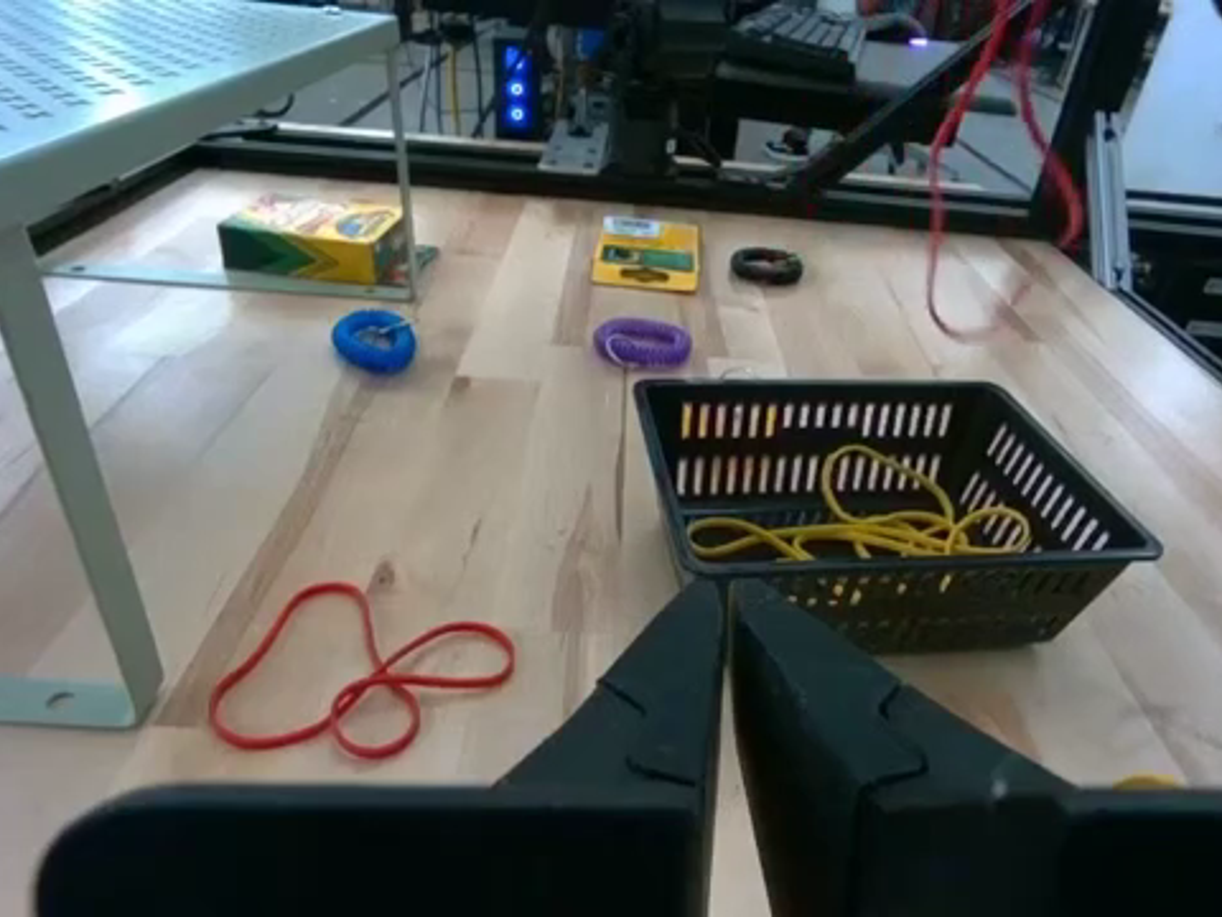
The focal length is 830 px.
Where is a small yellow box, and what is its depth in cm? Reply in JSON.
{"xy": [296, 238], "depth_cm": 50.3}
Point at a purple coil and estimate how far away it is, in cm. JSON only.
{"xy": [635, 342], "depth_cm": 46.4}
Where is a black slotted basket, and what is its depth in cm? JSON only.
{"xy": [742, 436], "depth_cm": 33.6}
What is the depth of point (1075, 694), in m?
0.278
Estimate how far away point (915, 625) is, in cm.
27.3
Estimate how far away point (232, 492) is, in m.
0.330
